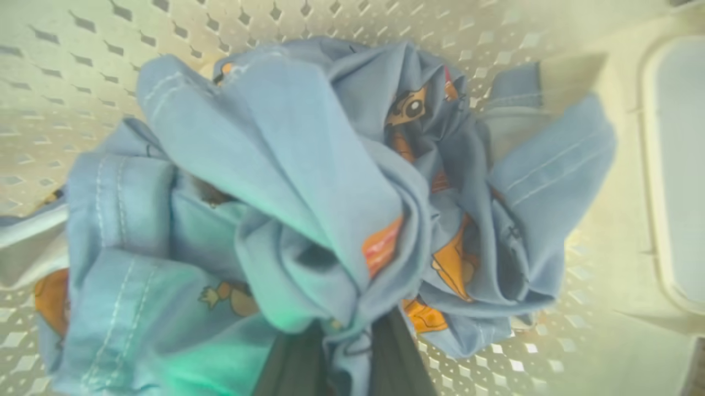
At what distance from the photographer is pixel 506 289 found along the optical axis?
0.11m

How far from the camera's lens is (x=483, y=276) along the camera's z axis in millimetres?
110

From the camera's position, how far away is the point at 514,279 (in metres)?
0.11
